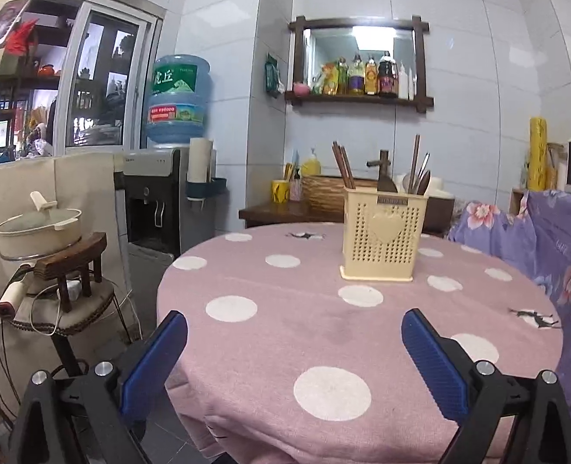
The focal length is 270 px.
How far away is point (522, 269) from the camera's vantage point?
2.169ft

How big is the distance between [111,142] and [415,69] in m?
1.512

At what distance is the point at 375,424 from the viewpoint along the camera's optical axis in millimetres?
164

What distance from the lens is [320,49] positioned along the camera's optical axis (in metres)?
1.240

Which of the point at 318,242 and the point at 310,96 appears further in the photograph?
the point at 310,96

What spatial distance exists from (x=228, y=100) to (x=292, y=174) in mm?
512

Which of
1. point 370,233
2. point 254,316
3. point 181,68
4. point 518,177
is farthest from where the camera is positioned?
point 518,177

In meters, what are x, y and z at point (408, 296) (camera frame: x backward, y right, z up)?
(-0.383, 0.195, -0.102)

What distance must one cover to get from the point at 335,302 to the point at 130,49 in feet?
4.576

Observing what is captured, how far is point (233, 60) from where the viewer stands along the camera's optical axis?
1.006 meters

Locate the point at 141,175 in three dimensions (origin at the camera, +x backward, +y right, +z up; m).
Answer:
(-0.947, -0.579, 0.229)

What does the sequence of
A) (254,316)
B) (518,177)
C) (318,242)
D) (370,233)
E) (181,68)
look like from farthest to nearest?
(518,177)
(181,68)
(318,242)
(370,233)
(254,316)

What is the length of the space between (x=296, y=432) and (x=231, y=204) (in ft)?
3.501

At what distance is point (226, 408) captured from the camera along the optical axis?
18.9 centimetres

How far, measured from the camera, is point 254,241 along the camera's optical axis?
2.151ft

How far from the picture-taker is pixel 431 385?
7.6cm

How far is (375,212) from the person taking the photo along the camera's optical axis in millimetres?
412

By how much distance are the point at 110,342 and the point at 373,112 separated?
1687mm

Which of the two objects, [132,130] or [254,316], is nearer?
[254,316]

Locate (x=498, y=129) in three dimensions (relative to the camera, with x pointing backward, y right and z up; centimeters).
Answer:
(-98.1, 109.3, 53.7)

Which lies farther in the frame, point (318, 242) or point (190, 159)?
point (190, 159)

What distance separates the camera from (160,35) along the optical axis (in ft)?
3.220

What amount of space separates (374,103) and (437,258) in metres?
0.971
